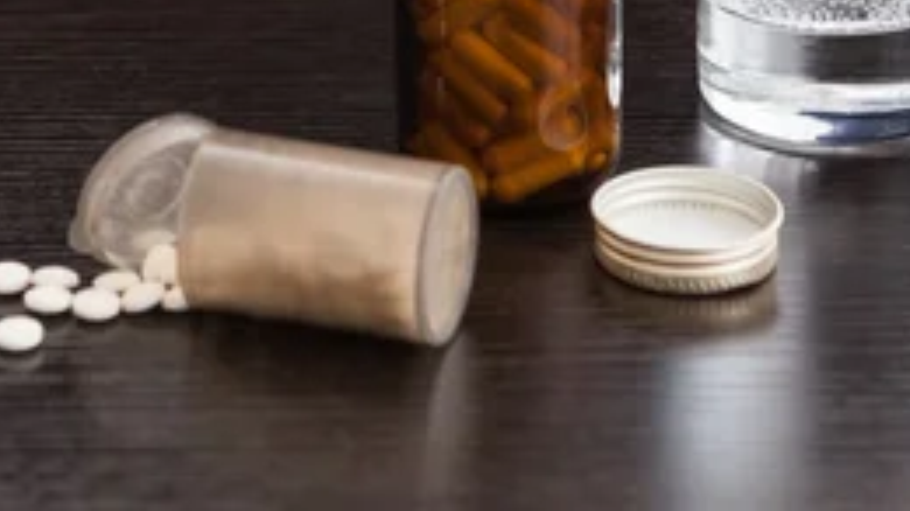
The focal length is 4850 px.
- How wide is the white bottle cap at (687, 229) from the gripper's point of view?
- Approximately 36 mm
- How about the overturned white bottle at (288, 229), does it exceed 60 mm across? Return a boolean.
- False
- Can you estimate how long the overturned white bottle at (288, 229) is?
- Approximately 78 mm
